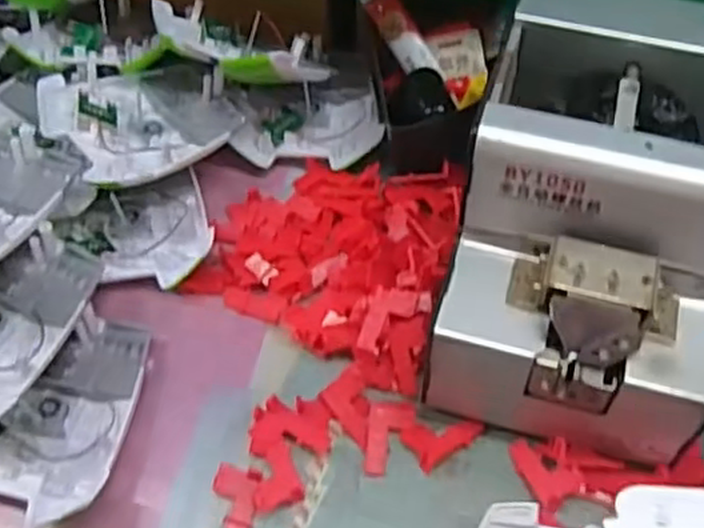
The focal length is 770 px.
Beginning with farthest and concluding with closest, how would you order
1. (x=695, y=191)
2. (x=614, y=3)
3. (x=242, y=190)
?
(x=242, y=190) → (x=614, y=3) → (x=695, y=191)

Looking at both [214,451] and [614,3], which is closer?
[614,3]

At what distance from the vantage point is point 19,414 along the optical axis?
395 millimetres

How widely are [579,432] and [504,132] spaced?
0.150 m

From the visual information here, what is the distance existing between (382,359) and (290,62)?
17.8 centimetres

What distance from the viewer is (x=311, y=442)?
0.390 metres

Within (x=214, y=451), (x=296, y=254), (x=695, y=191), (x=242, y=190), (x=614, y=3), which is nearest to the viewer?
(x=695, y=191)

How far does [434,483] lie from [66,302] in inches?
8.31

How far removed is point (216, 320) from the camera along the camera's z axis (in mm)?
437

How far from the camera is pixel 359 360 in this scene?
407 mm

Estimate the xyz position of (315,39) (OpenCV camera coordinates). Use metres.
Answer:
(-0.025, -0.156, 0.533)

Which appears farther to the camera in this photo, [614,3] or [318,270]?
[318,270]

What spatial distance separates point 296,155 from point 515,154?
8.07 inches

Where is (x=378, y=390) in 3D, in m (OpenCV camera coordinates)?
(0.014, 0.066, 0.408)

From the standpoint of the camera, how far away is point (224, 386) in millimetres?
418

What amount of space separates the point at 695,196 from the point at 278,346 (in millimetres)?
226

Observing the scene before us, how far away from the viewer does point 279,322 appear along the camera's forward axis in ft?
1.397

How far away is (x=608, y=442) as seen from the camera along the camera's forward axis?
362 millimetres

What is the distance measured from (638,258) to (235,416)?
21.7 centimetres

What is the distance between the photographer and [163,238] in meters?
0.455

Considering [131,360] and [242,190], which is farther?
[242,190]

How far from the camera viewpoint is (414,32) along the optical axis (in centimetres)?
48.4

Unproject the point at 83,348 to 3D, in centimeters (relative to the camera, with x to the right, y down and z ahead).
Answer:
(-14.2, 4.5, 42.1)
